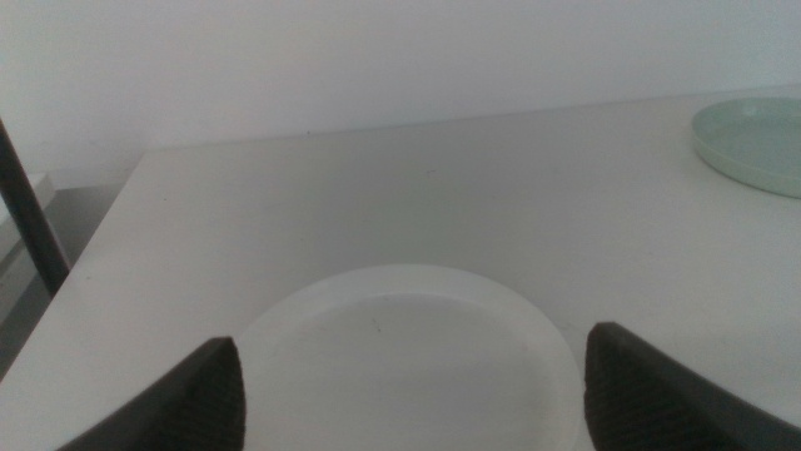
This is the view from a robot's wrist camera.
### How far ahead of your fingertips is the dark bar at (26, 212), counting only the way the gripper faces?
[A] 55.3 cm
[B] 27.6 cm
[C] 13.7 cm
B

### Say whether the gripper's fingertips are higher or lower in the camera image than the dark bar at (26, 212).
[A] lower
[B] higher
A

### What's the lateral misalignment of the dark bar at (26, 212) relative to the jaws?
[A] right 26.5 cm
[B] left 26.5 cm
B

